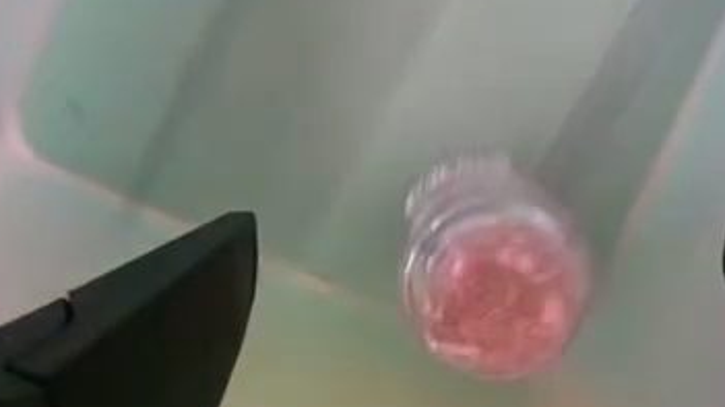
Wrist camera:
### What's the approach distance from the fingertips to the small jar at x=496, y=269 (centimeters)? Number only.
1.2

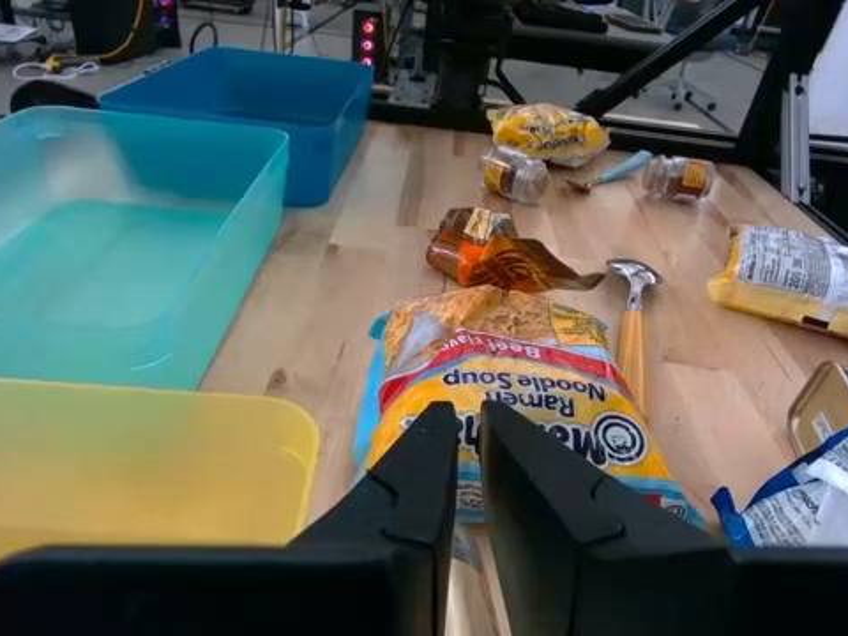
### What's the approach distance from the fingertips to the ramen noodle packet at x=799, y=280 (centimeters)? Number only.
26.4

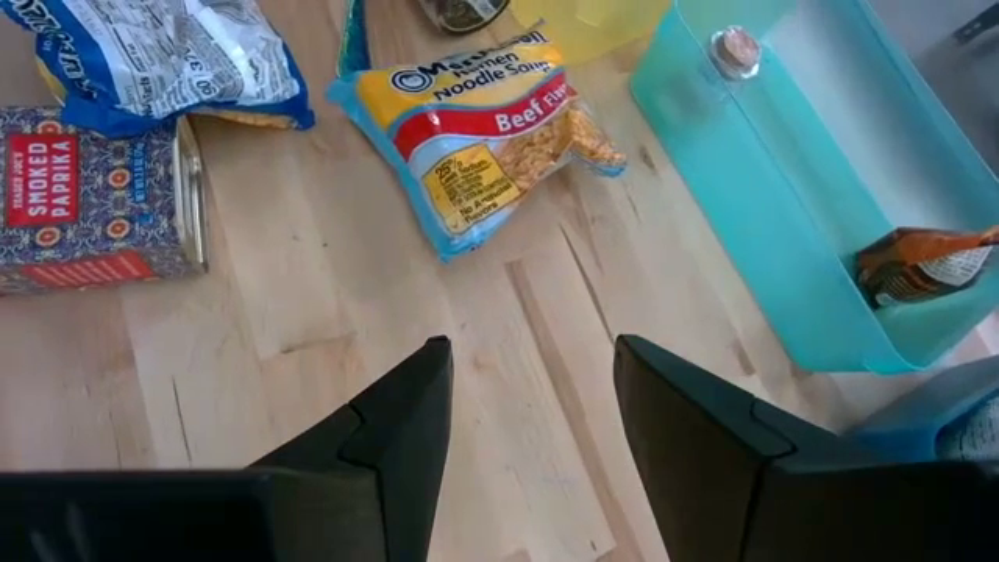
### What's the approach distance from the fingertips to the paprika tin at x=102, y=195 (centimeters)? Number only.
9.4

